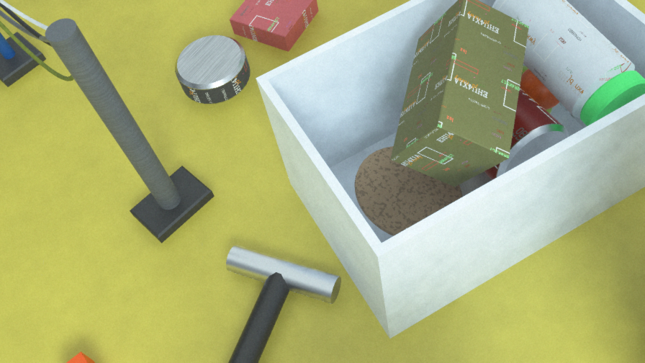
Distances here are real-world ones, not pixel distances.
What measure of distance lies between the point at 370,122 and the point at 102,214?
307 millimetres

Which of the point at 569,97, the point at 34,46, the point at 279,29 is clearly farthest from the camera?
the point at 34,46

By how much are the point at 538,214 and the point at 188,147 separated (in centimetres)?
39.3

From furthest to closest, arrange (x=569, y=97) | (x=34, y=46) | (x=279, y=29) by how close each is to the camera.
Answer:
(x=34, y=46)
(x=279, y=29)
(x=569, y=97)

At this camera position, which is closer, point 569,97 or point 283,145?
point 569,97

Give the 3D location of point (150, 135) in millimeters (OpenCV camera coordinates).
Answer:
(-200, -53, 766)

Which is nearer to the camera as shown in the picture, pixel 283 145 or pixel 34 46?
pixel 283 145

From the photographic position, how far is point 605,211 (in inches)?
25.09

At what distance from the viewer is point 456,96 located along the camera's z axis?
47.9 cm

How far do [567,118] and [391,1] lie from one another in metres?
0.272

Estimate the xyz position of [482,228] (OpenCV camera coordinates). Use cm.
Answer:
(12.5, 3.7, 51.5)

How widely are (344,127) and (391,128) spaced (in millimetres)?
69

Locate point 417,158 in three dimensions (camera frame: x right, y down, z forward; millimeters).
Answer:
(74, -18, 516)

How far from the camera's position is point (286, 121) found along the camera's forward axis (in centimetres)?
53.2

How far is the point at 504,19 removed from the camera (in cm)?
52.0

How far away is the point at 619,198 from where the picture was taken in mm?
633

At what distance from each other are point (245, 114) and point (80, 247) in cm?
23.3

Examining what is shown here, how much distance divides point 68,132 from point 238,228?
264mm

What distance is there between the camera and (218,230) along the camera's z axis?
68.5 centimetres

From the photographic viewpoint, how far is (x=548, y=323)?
587mm

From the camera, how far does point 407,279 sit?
0.514 m

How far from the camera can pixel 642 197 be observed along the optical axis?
640 millimetres

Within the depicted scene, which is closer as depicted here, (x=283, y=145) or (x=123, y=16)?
(x=283, y=145)
